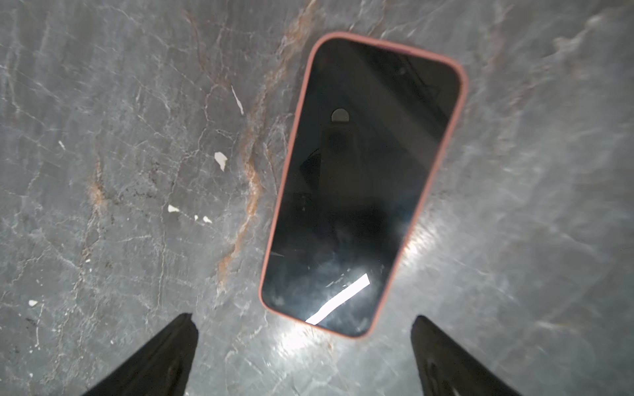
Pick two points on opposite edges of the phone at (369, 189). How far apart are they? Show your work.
Physical size ≈ 7.7 cm
Edges: (284, 168), (422, 202)
Apparent size = √((422 - 284)² + (202 - 168)²) = 142 px
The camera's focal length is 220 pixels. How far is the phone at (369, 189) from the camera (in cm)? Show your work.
Depth = focal length · physical size / apparent size = 220 · 7.7 / 142 = 11.9 cm
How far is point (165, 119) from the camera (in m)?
0.14
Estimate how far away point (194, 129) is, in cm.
13.7
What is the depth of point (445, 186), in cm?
12.4
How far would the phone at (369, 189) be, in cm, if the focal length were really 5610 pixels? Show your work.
Depth = focal length · physical size / apparent size = 5610 · 7.7 / 142 = 304.2 cm
